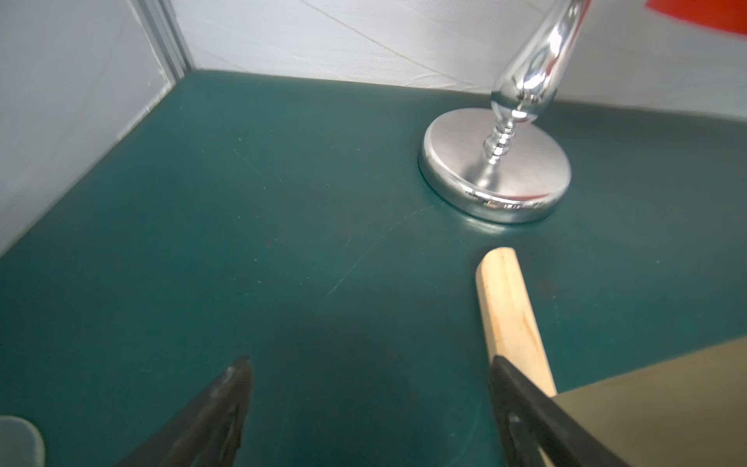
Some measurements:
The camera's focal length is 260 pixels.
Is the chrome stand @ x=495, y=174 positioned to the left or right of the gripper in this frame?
right

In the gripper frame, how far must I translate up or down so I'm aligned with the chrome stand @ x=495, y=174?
up: 0.8 inches

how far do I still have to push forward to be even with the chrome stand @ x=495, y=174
around 6.8 inches

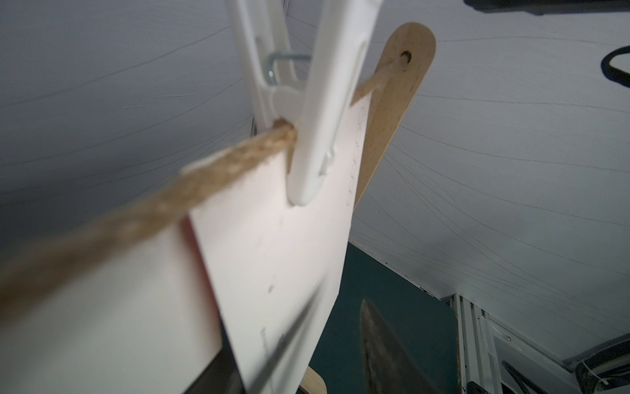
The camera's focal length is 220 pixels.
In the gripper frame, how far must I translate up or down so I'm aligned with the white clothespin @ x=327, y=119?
up: 3.1 inches

